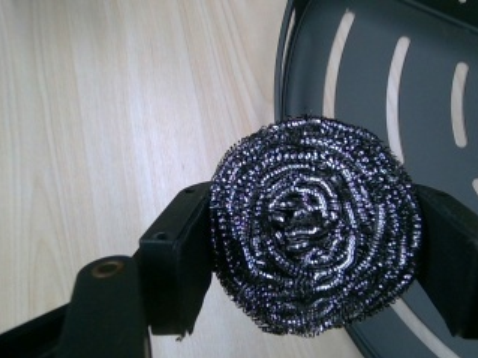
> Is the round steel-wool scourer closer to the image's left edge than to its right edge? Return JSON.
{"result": "no"}
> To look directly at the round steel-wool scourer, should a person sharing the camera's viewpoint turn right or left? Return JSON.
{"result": "right"}
